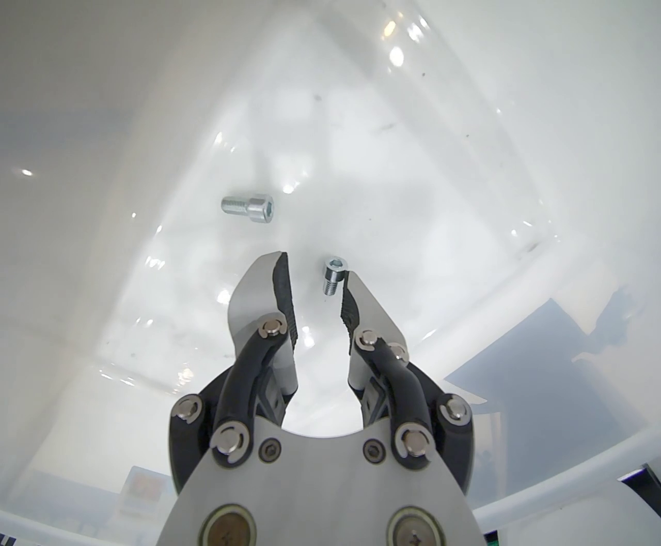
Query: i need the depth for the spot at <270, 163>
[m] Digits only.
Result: 0.111
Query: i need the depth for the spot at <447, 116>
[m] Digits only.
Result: 0.104
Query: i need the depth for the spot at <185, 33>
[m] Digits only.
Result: 0.085
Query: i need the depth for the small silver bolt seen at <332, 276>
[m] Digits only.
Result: 0.131
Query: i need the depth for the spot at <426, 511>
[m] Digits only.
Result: 0.049
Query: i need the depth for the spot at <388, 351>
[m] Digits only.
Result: 0.084
